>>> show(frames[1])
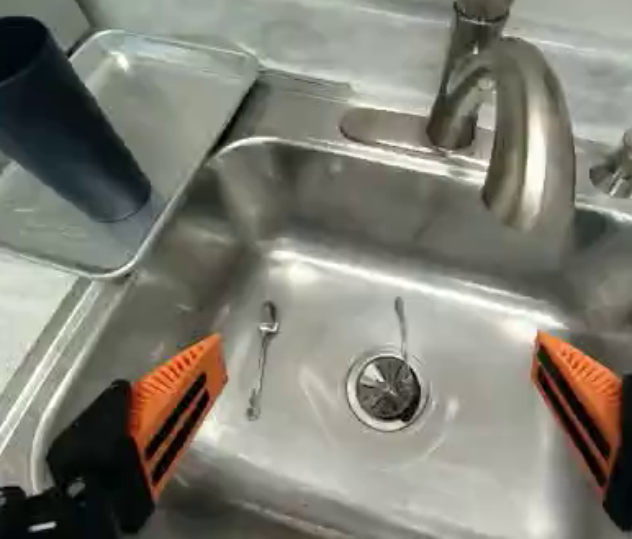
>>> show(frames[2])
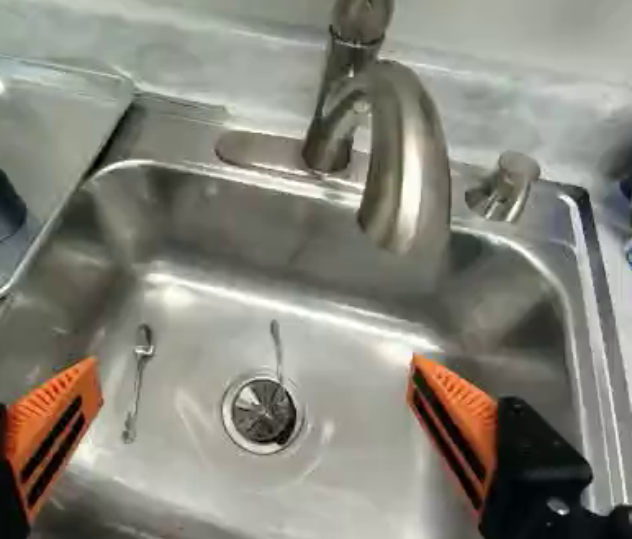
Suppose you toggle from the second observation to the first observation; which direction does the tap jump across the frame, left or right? right
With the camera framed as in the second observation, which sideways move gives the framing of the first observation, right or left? left
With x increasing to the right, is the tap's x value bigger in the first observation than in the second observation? yes
